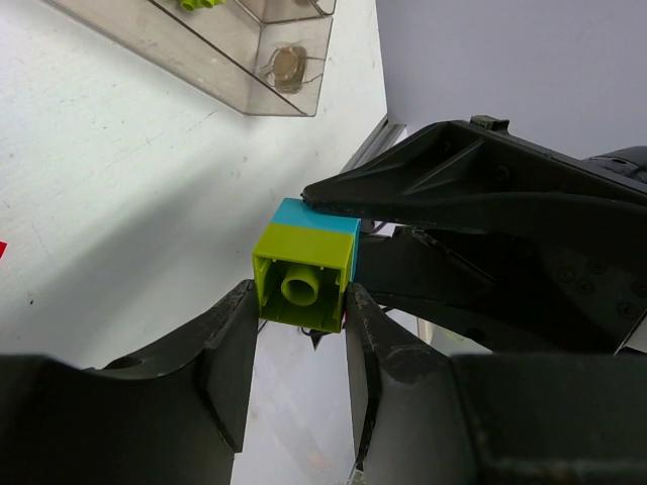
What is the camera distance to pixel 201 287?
0.32 metres

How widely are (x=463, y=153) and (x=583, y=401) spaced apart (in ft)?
0.50

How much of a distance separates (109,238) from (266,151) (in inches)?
6.71

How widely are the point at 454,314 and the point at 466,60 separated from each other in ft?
1.72

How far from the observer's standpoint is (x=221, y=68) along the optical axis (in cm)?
30.4

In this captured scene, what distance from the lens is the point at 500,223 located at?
144 millimetres

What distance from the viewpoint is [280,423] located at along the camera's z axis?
46.9cm

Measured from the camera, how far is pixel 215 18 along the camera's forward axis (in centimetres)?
29.2

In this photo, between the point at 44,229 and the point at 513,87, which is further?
the point at 513,87

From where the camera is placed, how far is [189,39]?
27.4cm

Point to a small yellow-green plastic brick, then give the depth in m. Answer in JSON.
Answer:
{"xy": [303, 275], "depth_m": 0.138}

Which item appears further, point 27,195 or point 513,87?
point 513,87

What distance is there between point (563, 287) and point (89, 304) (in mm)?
253

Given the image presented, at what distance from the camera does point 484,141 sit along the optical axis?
6.55 inches

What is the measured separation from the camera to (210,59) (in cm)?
29.4

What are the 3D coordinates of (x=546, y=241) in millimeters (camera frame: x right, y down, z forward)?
(82, -1, 139)

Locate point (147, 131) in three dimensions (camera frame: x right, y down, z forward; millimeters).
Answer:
(-110, -74, 257)

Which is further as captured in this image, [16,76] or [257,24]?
[257,24]
